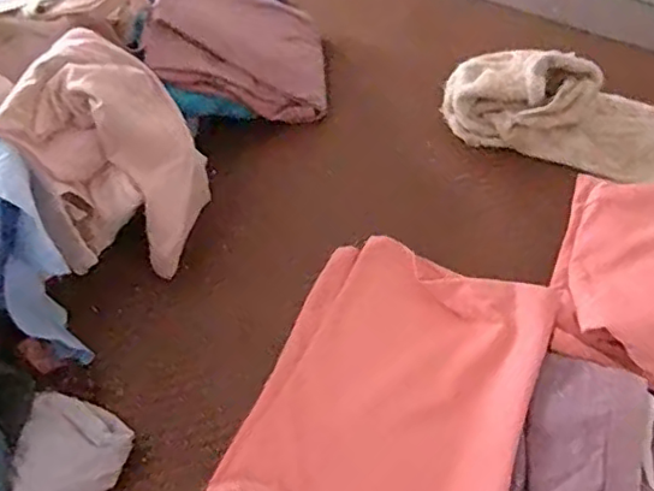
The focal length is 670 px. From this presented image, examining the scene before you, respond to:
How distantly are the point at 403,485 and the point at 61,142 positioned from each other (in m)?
0.447

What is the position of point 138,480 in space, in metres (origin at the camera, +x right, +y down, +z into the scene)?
(-0.164, 0.208, 0.603)

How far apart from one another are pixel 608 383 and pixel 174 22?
0.603 m

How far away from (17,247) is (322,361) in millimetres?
283

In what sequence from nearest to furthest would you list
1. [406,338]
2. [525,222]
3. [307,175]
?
[406,338] → [525,222] → [307,175]

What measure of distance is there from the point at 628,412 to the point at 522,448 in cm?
9.5

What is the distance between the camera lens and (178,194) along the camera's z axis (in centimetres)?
70.2

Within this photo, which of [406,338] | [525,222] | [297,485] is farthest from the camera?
[525,222]

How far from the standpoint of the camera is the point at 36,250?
2.035 ft

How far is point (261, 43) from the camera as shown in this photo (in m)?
0.846

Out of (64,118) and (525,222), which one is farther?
(525,222)

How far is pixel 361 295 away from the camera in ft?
2.191

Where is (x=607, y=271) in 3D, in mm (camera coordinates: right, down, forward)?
(281, 25, 642)

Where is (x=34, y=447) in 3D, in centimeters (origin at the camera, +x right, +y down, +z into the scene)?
(-24.4, 17.0, 58.7)

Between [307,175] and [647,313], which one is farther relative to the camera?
[307,175]

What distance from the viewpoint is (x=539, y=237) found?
0.768m

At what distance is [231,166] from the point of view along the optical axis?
2.814ft

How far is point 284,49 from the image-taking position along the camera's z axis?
2.823ft

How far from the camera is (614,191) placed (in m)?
0.674

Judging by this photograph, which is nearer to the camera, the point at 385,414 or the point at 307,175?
the point at 385,414

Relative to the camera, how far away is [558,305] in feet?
2.049

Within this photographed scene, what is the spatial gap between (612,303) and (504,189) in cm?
22.4

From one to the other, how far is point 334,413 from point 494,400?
145 mm
